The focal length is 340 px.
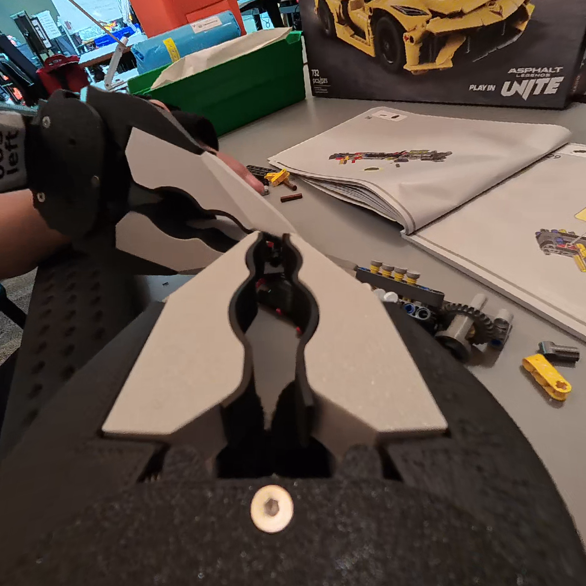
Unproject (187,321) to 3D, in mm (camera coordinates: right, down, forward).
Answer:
(-28, 7, 88)

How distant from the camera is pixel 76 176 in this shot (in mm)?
172

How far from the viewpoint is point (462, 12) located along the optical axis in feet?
1.24

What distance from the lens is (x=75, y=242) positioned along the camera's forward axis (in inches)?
7.52

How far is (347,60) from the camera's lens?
1.679 feet

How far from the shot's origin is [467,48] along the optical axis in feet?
1.29

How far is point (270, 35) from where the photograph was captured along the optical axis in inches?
21.06

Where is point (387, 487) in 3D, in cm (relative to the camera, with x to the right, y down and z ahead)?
(1.4, 2.9, 5.5)

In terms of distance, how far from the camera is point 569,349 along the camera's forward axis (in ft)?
0.61

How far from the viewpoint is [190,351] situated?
0.263ft

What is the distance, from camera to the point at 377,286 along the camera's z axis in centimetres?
21.9
